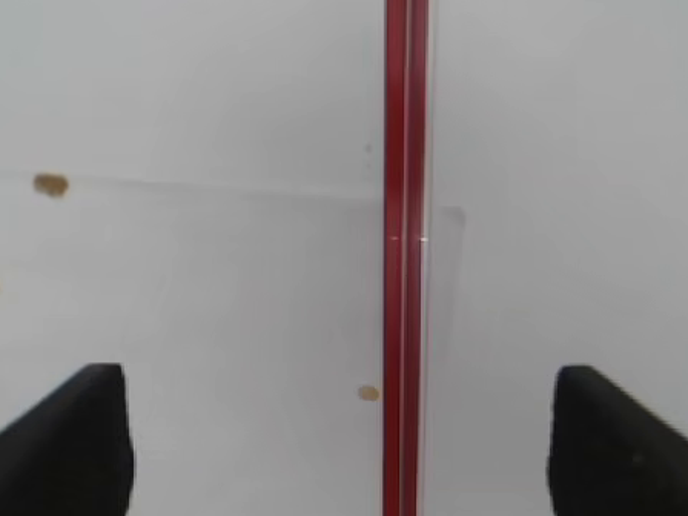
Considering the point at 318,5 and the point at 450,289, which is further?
the point at 450,289

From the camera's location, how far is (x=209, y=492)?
0.759ft

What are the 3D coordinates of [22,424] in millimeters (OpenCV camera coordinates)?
(-41, 21, 98)

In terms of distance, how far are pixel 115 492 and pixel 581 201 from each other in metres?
0.136

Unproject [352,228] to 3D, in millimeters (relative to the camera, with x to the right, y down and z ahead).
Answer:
(2, -8, 201)

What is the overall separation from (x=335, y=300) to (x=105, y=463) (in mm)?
106

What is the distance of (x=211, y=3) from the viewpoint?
0.182 metres

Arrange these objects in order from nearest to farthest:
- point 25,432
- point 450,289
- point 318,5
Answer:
point 25,432
point 318,5
point 450,289

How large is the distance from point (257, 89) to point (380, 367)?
0.279 feet

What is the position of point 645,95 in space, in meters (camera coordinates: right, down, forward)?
(0.075, -0.041, 0.187)

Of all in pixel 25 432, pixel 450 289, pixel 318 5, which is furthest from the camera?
pixel 450 289

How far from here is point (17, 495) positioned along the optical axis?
84mm

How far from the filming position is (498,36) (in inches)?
7.20

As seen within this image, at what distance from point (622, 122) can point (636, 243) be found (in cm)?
3.3

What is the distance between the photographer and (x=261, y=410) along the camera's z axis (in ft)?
0.726

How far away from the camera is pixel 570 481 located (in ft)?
0.368

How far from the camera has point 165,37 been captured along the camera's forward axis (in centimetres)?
18.5

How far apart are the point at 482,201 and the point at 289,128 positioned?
5.4 centimetres

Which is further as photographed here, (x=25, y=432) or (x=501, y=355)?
(x=501, y=355)

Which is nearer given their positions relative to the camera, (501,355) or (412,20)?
(412,20)

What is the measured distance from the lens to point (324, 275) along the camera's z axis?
20.6 cm

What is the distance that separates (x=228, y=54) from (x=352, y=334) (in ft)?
0.273

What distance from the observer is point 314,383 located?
218 mm
